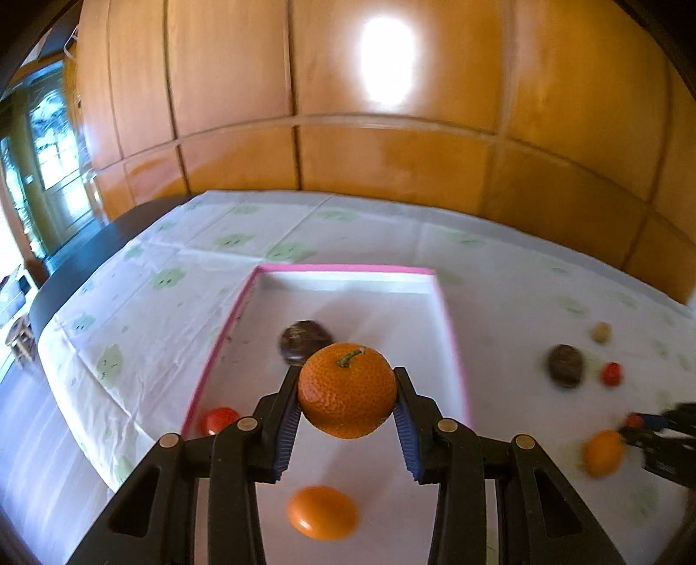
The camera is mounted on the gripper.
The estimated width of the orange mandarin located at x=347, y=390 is 1.4 inches.
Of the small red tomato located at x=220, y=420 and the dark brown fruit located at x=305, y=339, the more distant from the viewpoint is the dark brown fruit.
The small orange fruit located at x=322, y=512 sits 4.2 inches from the camera.
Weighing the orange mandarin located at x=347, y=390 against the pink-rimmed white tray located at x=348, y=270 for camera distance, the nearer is the orange mandarin.
